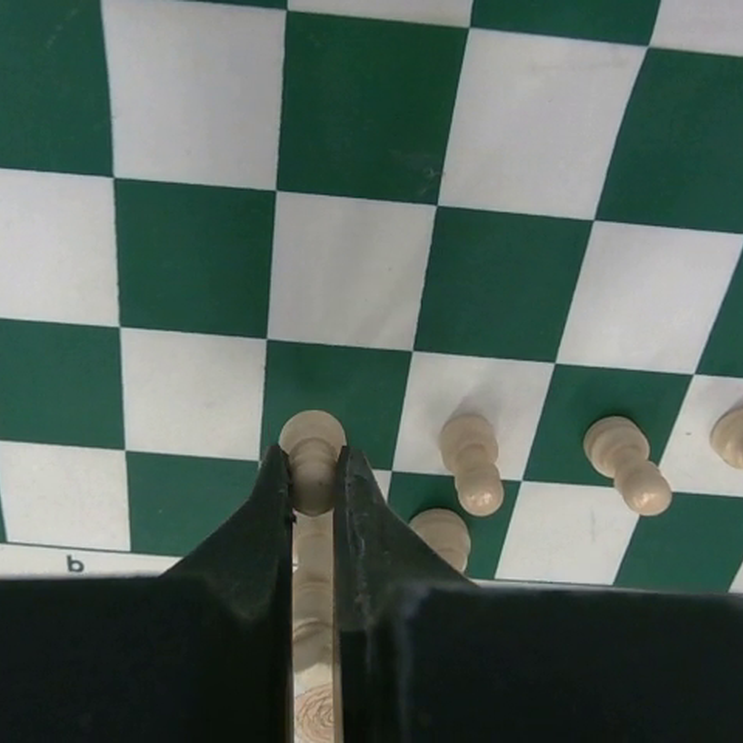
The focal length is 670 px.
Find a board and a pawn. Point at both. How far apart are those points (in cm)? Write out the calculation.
Board: at (132, 225), depth ≈ 15.7 cm
Pawn: at (615, 445), depth ≈ 17.3 cm
Difference in the image plane ≈ 13.2 cm
Depth difference = 17.3 - 15.7 = 1.6 cm
Total distance = √(difference in the image plane² + depth difference²) = √(13.2² + 1.6²) = 13.3 cm
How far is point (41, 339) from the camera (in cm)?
17.1
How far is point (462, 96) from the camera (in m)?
0.143
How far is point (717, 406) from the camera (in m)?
0.177
